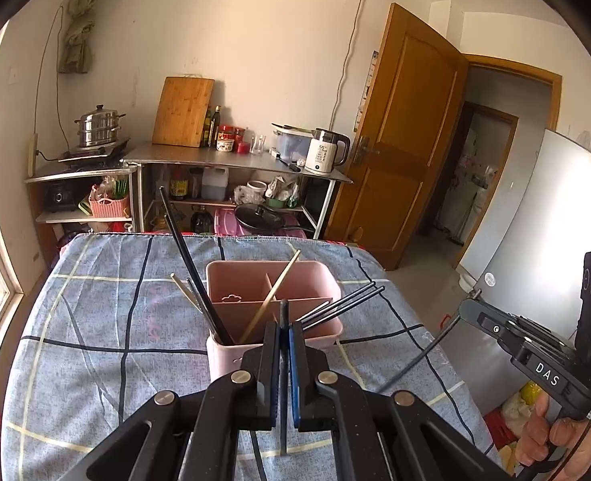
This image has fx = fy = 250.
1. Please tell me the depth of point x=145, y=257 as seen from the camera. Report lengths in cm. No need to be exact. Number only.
43
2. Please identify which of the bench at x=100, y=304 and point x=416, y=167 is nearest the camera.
bench at x=100, y=304
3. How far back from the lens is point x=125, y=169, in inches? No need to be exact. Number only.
36
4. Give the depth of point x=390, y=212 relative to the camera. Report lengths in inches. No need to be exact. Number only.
67
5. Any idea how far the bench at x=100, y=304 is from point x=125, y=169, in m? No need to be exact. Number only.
0.87
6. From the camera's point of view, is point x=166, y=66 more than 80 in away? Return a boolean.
false
